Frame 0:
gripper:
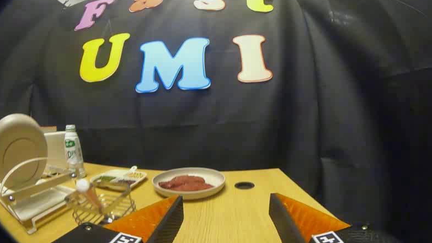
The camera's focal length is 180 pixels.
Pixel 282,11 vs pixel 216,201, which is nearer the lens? pixel 216,201
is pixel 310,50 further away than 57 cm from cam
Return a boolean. True
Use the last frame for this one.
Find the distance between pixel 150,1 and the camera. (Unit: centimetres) 83.0
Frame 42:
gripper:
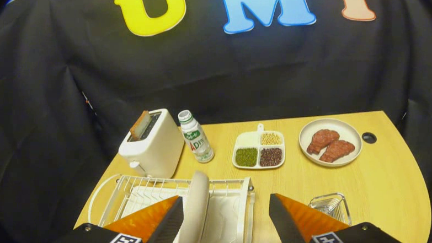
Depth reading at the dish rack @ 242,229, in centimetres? 27.0
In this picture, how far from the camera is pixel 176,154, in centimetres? 58.5
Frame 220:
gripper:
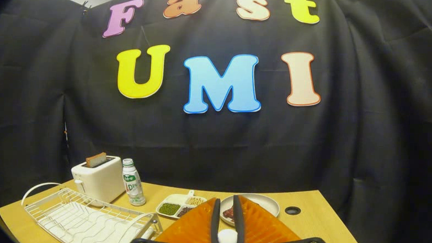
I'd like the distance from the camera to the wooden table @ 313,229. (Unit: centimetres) 37.3
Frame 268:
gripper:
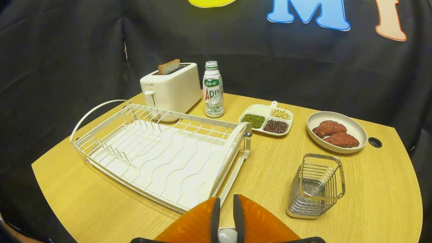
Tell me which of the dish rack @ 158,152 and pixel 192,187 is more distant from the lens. dish rack @ 158,152
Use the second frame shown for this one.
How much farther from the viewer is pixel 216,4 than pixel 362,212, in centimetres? 26.2
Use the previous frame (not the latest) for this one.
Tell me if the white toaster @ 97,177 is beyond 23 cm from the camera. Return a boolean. True
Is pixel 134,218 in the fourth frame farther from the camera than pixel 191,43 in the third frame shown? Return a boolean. False
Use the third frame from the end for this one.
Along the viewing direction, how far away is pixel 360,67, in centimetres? 55.6
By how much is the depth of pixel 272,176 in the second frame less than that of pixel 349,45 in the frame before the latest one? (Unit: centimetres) 22.9
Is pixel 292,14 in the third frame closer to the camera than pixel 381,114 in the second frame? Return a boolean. False
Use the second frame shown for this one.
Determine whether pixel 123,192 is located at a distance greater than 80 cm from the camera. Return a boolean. False
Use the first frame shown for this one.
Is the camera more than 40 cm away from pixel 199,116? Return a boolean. True
